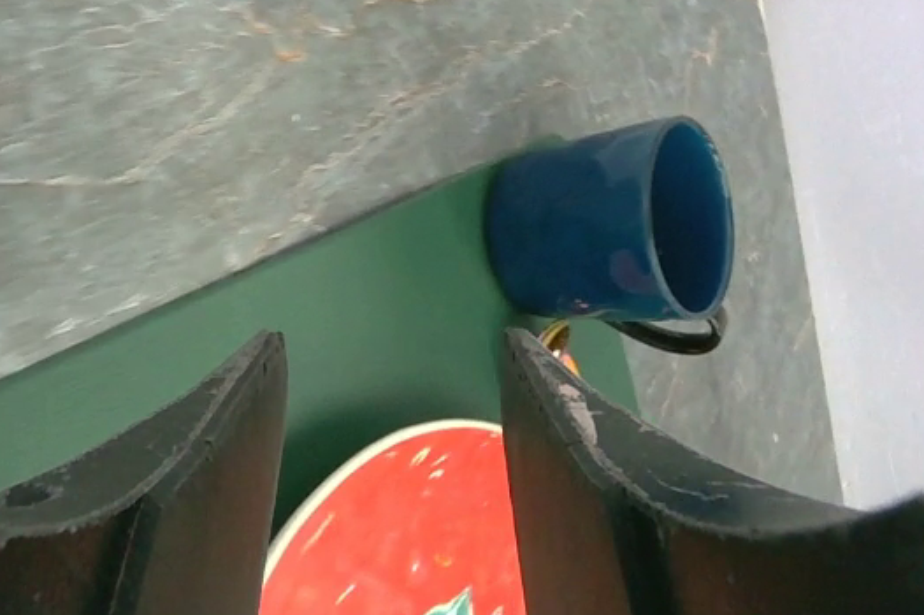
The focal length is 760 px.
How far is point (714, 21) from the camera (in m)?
0.60
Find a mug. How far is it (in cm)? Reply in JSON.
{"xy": [608, 204], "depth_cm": 31.3}
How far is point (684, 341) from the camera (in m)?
0.38
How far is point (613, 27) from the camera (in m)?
0.48
